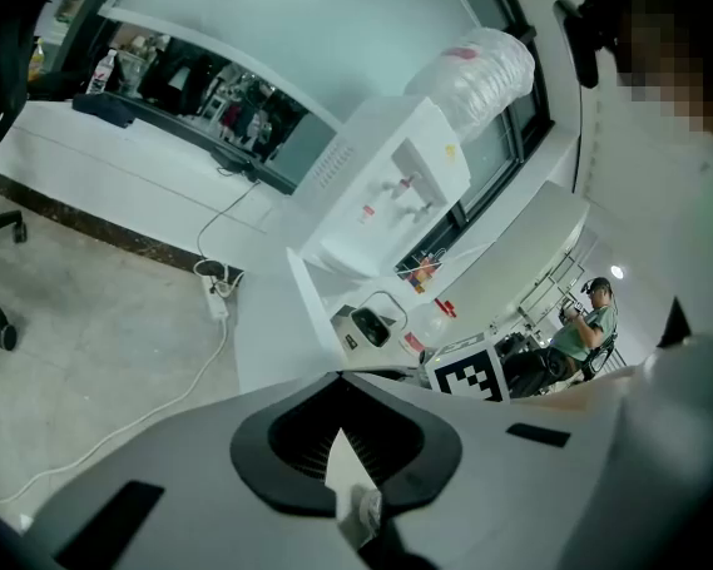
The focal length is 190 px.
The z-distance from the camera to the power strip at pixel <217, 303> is 573mm.
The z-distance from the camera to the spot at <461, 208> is 1366mm.
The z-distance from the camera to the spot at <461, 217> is 1439mm.
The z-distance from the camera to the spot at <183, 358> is 394mm.
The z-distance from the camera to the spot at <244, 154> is 728mm.
